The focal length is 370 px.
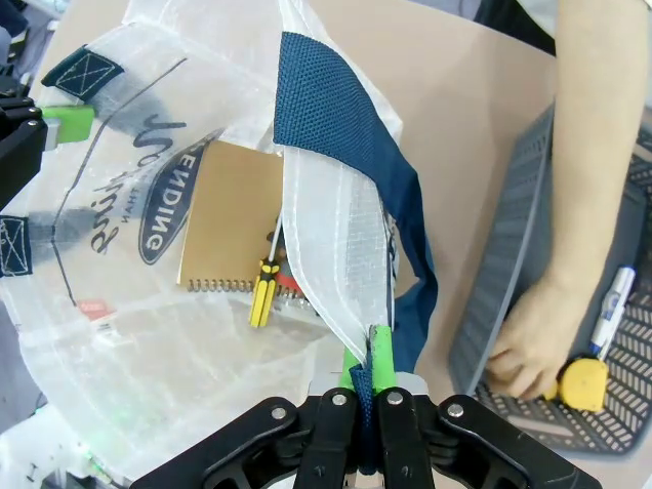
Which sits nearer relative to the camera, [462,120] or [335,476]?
[335,476]

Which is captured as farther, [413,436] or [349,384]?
[349,384]

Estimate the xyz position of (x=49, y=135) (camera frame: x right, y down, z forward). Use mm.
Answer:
(-144, -57, 148)

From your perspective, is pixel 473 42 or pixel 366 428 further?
pixel 473 42

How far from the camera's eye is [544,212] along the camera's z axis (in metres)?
0.365

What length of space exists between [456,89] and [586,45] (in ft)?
0.679

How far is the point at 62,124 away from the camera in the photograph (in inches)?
6.43

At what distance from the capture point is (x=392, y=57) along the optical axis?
398 mm

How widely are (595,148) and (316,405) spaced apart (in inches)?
10.26

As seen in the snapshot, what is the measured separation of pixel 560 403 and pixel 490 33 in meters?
0.458

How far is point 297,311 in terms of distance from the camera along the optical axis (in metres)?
0.366

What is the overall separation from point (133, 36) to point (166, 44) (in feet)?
0.077

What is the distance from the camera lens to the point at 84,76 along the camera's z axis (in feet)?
0.537

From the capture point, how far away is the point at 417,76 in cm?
39.6

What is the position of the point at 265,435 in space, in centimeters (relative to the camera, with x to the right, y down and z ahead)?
(-1.5, 4.7, 8.1)

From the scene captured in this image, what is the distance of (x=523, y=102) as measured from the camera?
1.262ft

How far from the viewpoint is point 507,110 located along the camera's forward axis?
0.387 m
